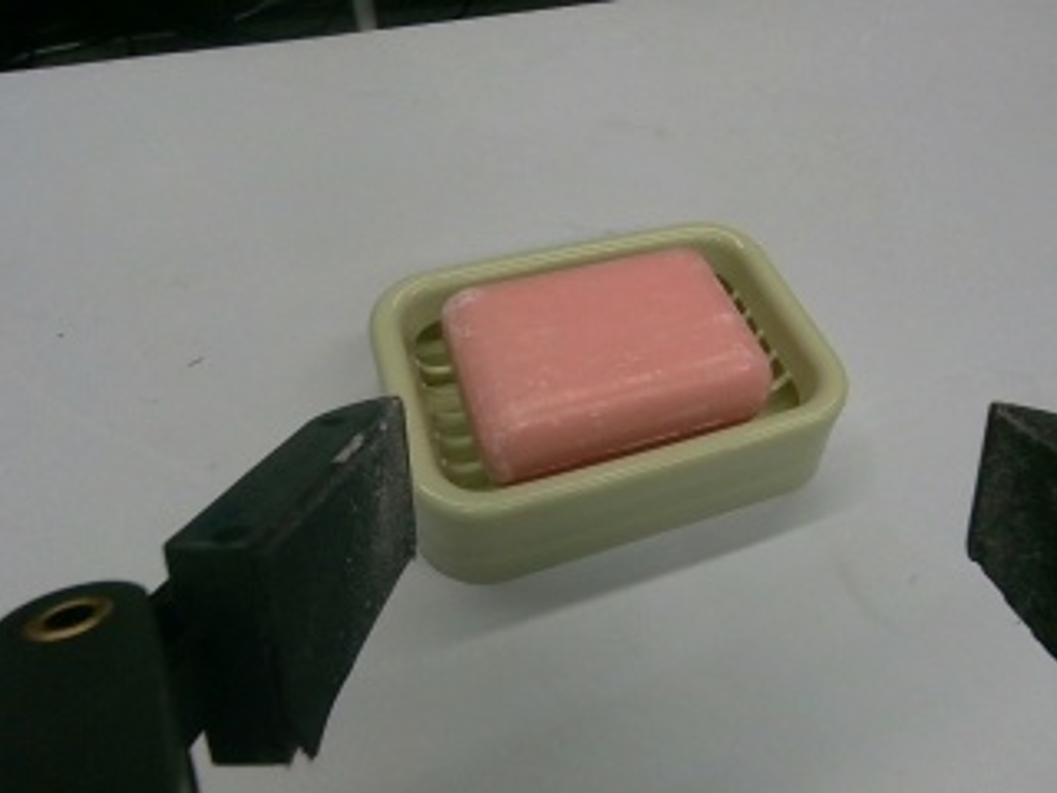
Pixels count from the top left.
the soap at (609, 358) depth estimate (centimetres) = 17.8
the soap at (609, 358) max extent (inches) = 3.0
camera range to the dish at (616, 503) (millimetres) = 180
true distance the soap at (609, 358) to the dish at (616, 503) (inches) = 1.4
